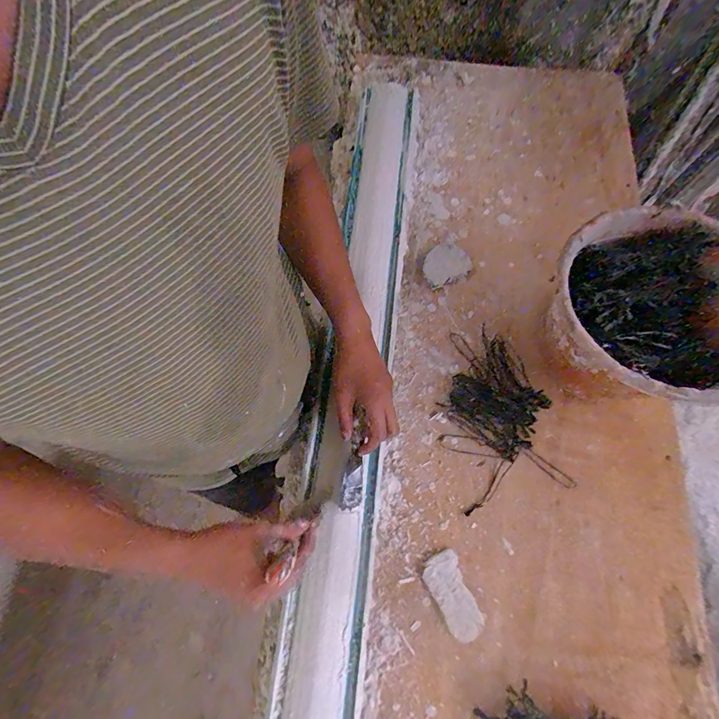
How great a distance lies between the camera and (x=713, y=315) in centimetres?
49.6

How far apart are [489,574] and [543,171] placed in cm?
74.4

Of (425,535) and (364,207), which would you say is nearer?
(425,535)

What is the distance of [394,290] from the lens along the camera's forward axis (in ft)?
2.075

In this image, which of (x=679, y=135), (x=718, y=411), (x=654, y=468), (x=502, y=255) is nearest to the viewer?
(x=654, y=468)

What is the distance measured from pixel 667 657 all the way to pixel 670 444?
288 mm

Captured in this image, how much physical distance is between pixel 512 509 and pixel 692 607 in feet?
0.871

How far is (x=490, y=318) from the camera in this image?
0.669 metres

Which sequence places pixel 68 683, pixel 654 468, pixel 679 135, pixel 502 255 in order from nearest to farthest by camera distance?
1. pixel 654 468
2. pixel 502 255
3. pixel 679 135
4. pixel 68 683

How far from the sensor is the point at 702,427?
4.362 ft

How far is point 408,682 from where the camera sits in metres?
0.506

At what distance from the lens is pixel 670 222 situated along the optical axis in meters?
0.521

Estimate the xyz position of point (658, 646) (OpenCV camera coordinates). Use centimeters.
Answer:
(40.6, 39.0, 51.8)

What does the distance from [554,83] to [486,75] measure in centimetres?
18.9

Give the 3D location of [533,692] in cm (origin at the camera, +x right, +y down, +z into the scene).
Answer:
(22.5, 43.0, 49.3)

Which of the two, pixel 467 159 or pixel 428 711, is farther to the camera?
pixel 467 159

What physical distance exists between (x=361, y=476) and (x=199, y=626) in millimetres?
1134

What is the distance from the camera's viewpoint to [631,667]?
1.674ft

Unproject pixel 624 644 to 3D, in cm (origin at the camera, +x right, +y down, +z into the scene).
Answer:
(36.0, 38.8, 51.9)

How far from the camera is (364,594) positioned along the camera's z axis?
1.620ft

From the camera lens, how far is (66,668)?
1.216 metres

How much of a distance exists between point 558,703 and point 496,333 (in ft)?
1.692
